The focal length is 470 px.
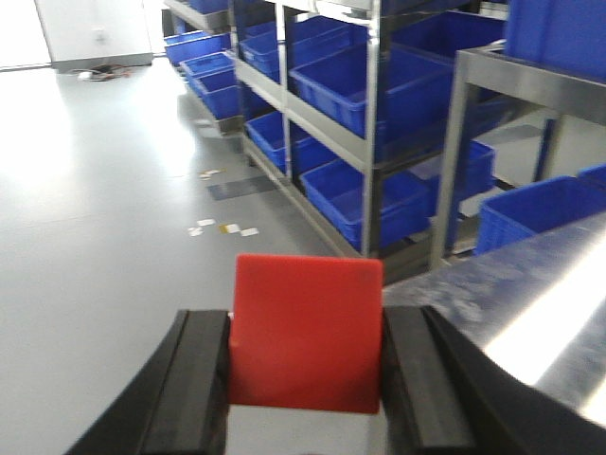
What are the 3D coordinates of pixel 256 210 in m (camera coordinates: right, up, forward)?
(-0.211, 0.003, 2.148)

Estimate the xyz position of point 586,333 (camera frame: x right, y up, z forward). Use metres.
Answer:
(0.246, -0.106, 0.409)

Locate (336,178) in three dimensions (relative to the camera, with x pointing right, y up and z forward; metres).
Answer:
(0.137, 0.131, 1.858)

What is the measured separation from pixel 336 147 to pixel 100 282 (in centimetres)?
98.4

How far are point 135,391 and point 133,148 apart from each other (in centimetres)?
296.2

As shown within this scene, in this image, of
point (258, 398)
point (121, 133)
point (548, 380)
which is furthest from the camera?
point (121, 133)

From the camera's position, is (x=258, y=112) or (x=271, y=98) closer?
(x=271, y=98)

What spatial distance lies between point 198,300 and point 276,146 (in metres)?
0.93

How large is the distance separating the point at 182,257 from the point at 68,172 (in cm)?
112.8

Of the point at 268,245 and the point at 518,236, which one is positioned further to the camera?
the point at 268,245

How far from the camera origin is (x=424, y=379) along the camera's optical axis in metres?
0.09

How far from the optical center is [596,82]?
735mm

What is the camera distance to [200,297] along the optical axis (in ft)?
5.35

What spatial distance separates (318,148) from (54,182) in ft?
4.63

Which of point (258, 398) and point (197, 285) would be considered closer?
point (258, 398)

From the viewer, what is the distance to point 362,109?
129.8 cm

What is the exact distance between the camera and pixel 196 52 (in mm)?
3791

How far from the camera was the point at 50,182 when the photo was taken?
244.3 centimetres

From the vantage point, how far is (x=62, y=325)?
151.7 cm

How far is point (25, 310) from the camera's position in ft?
5.19

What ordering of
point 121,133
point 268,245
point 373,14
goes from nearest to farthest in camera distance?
1. point 373,14
2. point 268,245
3. point 121,133

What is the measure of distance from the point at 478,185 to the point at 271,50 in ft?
3.43

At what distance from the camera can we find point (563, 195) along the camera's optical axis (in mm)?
1208
